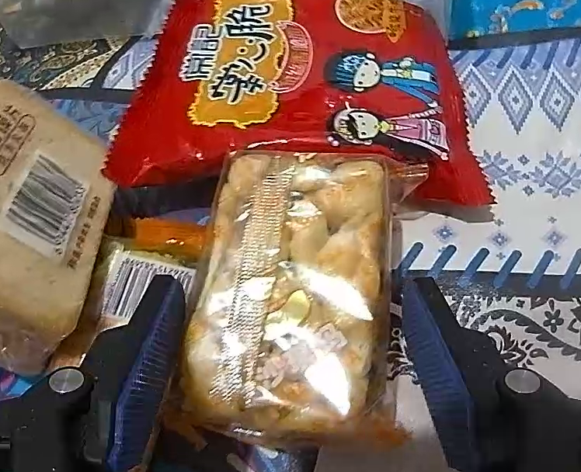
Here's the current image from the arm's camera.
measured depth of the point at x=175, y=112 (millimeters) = 147
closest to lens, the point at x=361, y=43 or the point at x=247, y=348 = point at x=247, y=348
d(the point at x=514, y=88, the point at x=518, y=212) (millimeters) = 56
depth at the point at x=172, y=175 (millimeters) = 144
